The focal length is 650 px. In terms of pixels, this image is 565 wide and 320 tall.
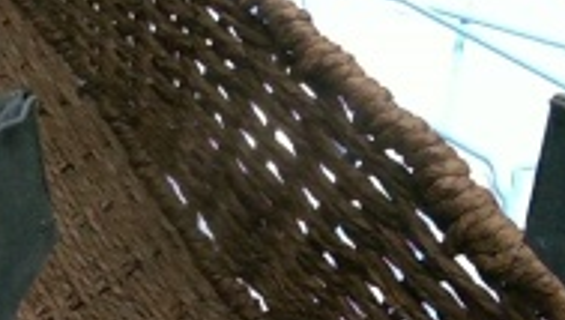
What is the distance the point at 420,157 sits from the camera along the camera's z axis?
0.137 meters

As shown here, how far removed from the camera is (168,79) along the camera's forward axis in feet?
0.691

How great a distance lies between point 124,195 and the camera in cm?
24.7

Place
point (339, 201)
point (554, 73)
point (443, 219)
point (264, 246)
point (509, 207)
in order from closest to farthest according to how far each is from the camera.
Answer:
point (443, 219)
point (339, 201)
point (264, 246)
point (509, 207)
point (554, 73)

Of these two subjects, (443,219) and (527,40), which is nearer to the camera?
(443,219)

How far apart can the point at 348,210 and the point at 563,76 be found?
25.0 centimetres

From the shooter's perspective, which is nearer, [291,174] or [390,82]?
[291,174]

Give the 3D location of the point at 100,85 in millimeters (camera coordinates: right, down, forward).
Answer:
(-74, -30, 261)

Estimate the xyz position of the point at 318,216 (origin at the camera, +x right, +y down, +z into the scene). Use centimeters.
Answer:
(1.0, 1.6, 17.7)

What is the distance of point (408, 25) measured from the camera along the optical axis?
1.174 feet

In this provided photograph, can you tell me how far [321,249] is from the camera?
0.182 metres

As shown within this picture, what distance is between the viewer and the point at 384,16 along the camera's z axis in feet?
1.172

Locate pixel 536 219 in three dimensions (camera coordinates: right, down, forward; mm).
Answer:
(39, 9, 102)

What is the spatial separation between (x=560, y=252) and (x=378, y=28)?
0.872 ft

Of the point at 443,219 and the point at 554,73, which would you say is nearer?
the point at 443,219

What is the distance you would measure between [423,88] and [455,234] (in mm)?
205

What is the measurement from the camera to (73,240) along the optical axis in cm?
23.1

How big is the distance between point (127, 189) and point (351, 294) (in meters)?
0.108

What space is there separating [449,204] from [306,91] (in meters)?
0.045

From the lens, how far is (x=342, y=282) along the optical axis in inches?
7.09

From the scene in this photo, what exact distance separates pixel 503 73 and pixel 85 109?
0.219 meters

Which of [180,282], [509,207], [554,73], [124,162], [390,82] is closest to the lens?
[180,282]

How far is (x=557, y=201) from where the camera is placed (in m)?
0.097
